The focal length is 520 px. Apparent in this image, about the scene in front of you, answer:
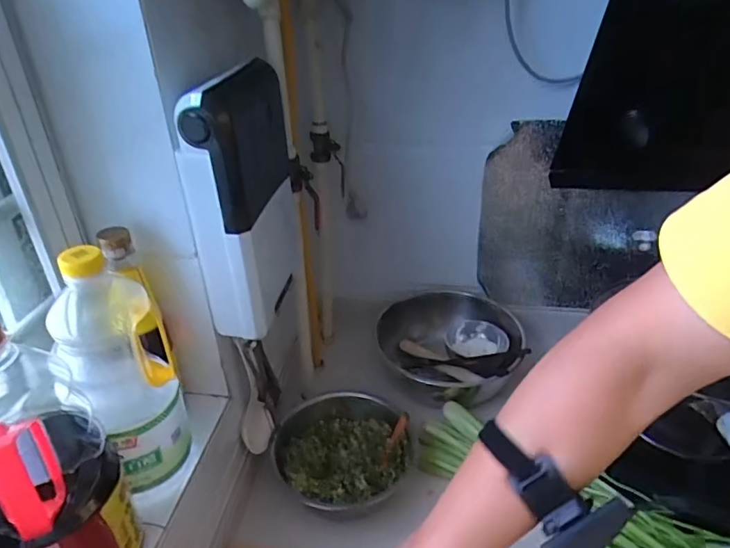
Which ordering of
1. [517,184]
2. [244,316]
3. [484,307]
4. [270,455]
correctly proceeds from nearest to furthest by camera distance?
1. [244,316]
2. [270,455]
3. [517,184]
4. [484,307]

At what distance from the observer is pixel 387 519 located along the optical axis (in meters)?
0.741

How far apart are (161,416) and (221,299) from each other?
0.151 m

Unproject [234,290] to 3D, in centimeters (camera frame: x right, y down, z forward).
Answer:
(-15.4, 1.9, 61.4)

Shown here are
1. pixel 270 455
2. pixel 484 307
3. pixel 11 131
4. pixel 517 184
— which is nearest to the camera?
pixel 11 131

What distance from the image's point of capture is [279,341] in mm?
923

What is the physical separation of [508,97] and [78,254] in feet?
2.551

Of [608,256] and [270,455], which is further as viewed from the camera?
[608,256]

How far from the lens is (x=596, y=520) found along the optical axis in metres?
0.378

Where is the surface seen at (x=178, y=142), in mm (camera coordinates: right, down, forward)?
(-189, -134, 529)

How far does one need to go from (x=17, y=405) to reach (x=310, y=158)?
639 millimetres

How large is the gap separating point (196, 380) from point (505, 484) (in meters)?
0.477

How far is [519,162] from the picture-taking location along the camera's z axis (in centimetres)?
93.3

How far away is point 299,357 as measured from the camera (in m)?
0.938

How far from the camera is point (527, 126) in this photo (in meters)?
0.911

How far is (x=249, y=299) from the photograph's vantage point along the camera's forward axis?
2.017 ft

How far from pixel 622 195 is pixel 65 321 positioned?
33.32 inches

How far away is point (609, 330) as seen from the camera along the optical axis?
1.241 ft

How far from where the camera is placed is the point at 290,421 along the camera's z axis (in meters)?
0.845

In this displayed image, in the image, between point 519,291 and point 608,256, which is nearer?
point 608,256

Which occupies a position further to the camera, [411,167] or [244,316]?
[411,167]

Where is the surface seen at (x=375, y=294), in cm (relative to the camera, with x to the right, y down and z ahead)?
(2.3, 4.5, 114.2)

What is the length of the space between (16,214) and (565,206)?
0.866m
